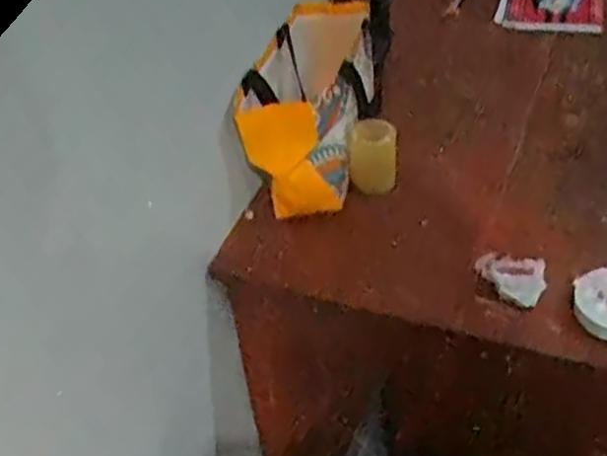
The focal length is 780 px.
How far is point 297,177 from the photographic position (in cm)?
100.7

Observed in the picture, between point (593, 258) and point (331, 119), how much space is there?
412 mm

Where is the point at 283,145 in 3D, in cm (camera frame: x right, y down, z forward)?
(-2.6, -10.5, 98.6)

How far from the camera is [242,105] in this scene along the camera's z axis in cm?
100.3

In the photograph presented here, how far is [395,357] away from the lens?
1.05 m

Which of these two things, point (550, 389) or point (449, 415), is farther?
point (449, 415)

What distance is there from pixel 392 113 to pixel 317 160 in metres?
0.87

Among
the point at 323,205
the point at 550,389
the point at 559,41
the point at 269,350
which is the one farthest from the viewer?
the point at 559,41

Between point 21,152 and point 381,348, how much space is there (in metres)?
0.52

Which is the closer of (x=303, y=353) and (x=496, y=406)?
(x=496, y=406)

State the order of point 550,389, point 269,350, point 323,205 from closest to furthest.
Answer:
point 550,389 < point 323,205 < point 269,350

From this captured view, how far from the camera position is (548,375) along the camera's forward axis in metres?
0.91

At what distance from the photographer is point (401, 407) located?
107.4 cm

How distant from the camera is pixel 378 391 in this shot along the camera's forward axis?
42.68 inches

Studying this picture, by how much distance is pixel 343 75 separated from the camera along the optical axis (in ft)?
3.31

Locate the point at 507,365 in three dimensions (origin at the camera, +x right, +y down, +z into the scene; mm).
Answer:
(246, 166, 937)

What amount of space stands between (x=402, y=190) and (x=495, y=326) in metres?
0.25

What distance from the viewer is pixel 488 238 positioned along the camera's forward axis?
1.19m

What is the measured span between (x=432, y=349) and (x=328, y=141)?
0.30 meters

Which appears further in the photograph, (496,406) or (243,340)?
(243,340)

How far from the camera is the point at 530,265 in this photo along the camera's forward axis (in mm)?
938

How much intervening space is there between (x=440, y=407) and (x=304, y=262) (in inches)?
10.57

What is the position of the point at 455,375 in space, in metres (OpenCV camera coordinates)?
(0.196, 0.190, 1.001)
